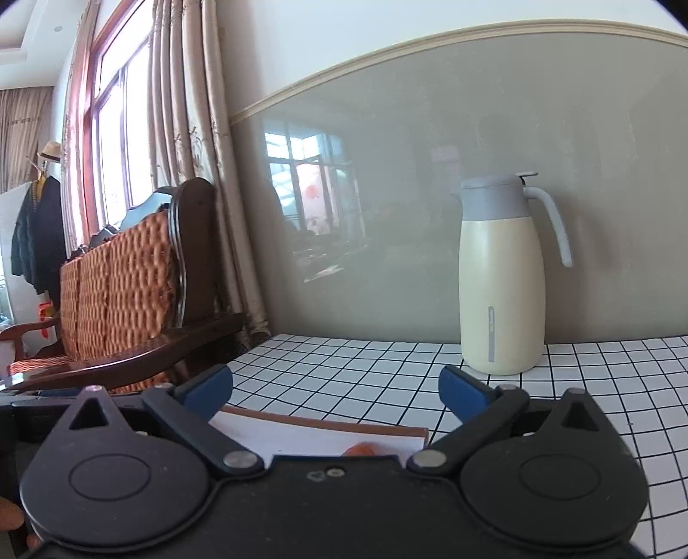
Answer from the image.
In this picture, how far from the camera is the spot at <480, 241>?
[A] 81.7 in
[B] 15.2 in
[C] 26.6 in
[D] 46.6 in

[B]

ok so the spot at <394, 382> and the spot at <166, 227>, which one is further away from the camera in this shot
[A] the spot at <166, 227>
[B] the spot at <394, 382>

[A]

Estimate depth: the spot at <90, 296>.
[A] 78.4 in
[B] 40.1 in

[B]

Say the depth of the spot at <169, 103>.
[A] 94.4 in
[B] 51.3 in
[C] 27.9 in
[D] 15.2 in

[C]

Range to the spot at <539, 122>?
[A] 24.6 in
[B] 15.7 in
[C] 10.0 in
[D] 38.6 in

[B]

Camera-to-spot at <517, 176> range?
[A] 14.0 in
[B] 6.6 in

[A]

